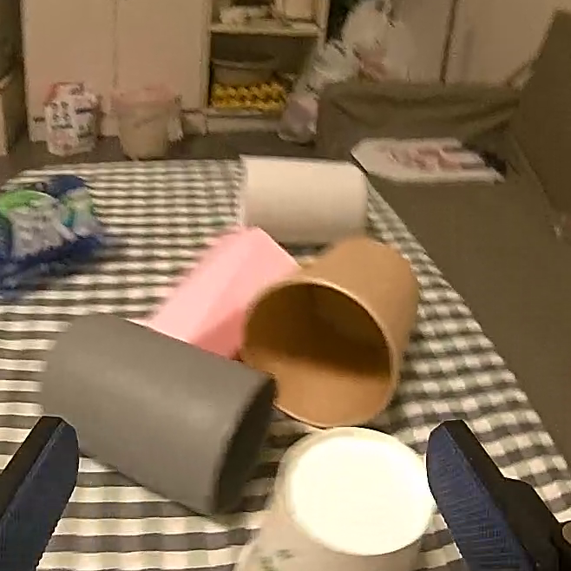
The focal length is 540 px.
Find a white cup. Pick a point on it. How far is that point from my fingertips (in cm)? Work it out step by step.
Where the fingertips would meet: at (249, 423), depth ≈ 13.1 cm
White cup: at (306, 199), depth ≈ 40.5 cm
Forward = object depth - fingertip depth = 40.5 - 13.1 = 27.4 cm
Right of the fingertips ≈ 4.3 cm
Down from the fingertips ≈ -10.0 cm
Straight-line distance = √(forward² + right² + down²) = √(27.4² + 4.3² + (-10.0)²) = 29.5 cm
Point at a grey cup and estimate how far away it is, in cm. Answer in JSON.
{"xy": [159, 411], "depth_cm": 21.1}
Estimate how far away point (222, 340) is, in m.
0.283
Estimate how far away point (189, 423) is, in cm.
20.6
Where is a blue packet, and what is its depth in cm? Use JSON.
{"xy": [29, 233], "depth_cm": 34.7}
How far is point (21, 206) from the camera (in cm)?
34.5
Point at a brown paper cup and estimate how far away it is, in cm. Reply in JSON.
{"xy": [332, 333], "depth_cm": 34.5}
